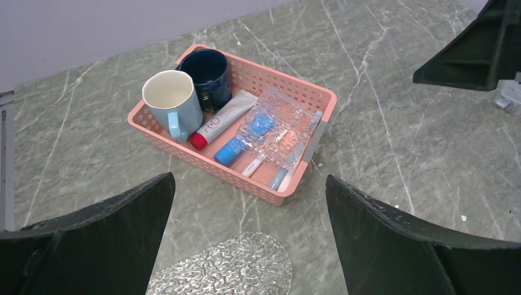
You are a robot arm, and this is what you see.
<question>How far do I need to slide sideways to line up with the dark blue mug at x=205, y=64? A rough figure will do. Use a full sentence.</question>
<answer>The lateral offset of the dark blue mug at x=205, y=64 from the gripper fingertips is 10cm left.</answer>
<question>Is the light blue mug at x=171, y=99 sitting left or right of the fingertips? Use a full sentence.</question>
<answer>Relative to the gripper, the light blue mug at x=171, y=99 is on the left.</answer>
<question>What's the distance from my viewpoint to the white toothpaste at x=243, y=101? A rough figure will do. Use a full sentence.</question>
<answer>Along the camera's viewing axis, the white toothpaste at x=243, y=101 is 53cm out.</answer>
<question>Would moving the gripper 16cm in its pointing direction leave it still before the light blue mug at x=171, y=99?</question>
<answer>yes</answer>
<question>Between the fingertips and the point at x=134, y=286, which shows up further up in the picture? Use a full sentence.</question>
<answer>The fingertips are further up in the picture.</answer>
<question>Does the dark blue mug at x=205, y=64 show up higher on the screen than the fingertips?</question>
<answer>Yes.</answer>
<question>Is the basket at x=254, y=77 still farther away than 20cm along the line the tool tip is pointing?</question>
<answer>yes</answer>
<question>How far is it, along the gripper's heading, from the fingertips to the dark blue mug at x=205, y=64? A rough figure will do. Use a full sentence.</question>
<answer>To be level with the dark blue mug at x=205, y=64, the gripper must still advance 37cm.</answer>
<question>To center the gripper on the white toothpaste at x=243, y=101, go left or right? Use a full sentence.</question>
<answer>To line up with the white toothpaste at x=243, y=101, the gripper must shift left.</answer>
